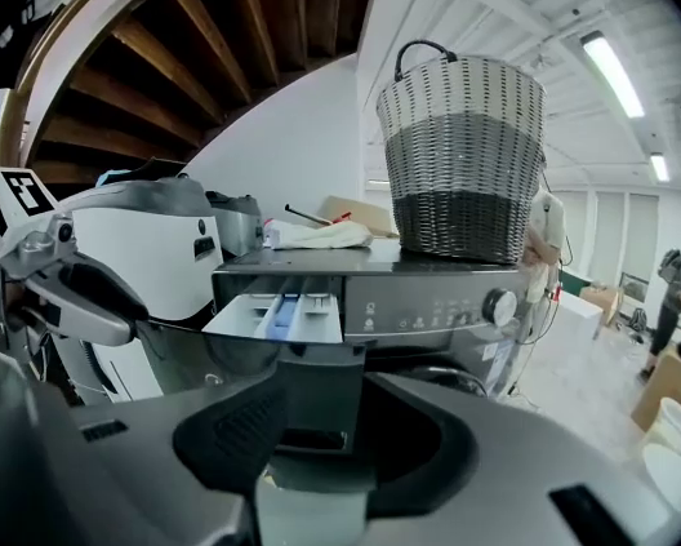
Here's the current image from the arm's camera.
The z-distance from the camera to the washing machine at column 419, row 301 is 27.6 centimetres.
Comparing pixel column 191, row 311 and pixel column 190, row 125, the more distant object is pixel column 190, row 125.
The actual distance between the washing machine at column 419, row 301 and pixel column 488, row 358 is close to 22.6 centimetres.
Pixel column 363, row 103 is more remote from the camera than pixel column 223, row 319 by 168.8 centimetres.
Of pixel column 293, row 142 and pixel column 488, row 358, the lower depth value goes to pixel column 488, row 358.
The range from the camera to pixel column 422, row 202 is 39.6 centimetres.
